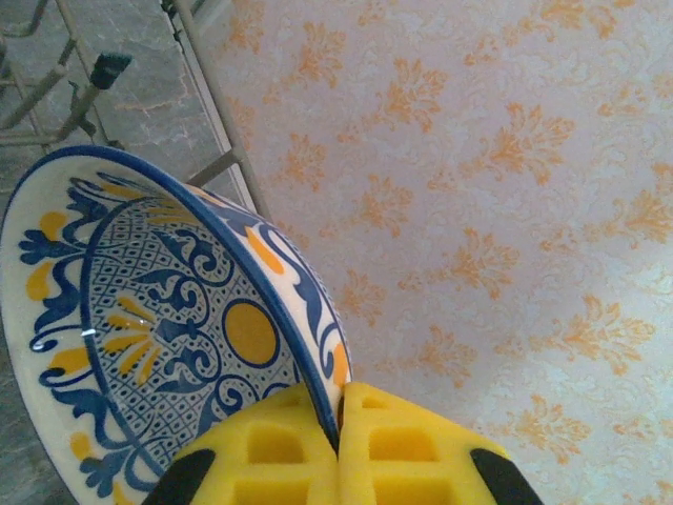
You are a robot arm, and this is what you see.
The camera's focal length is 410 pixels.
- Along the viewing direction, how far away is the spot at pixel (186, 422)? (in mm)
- ~145 millimeters
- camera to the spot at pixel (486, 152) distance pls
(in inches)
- ~11.7 inches
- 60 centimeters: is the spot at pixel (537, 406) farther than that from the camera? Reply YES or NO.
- NO
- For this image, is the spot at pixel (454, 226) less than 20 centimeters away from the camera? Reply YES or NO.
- NO
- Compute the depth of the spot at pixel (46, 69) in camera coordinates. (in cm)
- ~27.2 centimeters
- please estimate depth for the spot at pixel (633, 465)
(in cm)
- ~29.5 centimeters
